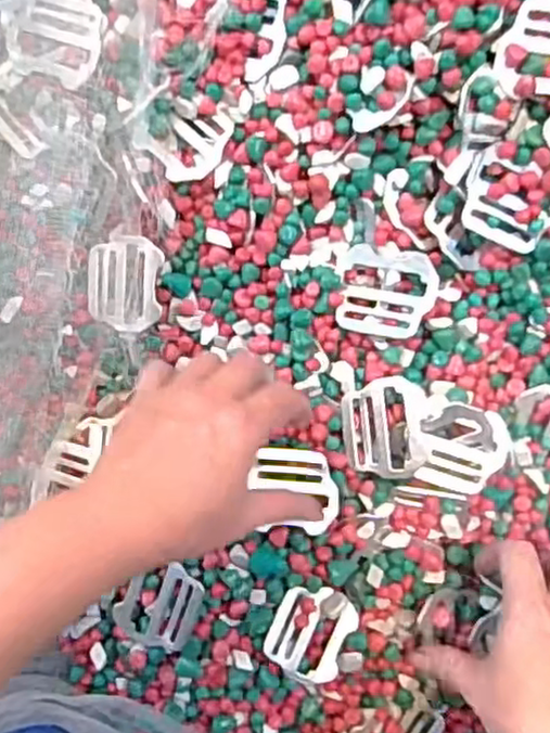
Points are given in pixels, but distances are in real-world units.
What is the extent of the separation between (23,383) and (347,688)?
27.9cm

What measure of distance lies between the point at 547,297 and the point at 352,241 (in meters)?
0.114

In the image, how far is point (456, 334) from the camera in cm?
44.1

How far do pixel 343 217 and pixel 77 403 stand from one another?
19.5 cm

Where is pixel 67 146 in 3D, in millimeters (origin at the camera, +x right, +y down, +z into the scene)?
(-127, -132, 458)

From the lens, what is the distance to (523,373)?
44.3 cm

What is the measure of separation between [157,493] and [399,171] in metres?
0.230

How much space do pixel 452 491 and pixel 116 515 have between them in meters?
0.211

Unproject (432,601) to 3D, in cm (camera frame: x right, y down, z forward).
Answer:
(9.3, 14.2, 44.4)

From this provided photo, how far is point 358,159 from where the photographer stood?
17.19 inches

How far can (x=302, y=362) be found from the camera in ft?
1.469

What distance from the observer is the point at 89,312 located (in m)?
0.462

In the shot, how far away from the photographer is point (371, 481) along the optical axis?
17.44 inches

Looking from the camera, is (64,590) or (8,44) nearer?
(64,590)

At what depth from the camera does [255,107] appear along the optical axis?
43.4cm

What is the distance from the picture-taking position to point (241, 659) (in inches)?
17.33

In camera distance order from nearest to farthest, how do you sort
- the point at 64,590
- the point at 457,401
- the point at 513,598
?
1. the point at 64,590
2. the point at 513,598
3. the point at 457,401

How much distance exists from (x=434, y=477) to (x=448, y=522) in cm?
2.8

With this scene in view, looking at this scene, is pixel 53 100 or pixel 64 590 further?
pixel 53 100

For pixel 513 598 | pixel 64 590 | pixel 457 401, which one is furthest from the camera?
pixel 457 401

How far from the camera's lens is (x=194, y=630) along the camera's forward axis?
0.436 m

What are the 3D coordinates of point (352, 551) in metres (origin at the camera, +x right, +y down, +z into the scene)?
(0.046, 0.114, 0.452)

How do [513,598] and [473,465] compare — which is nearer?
[513,598]
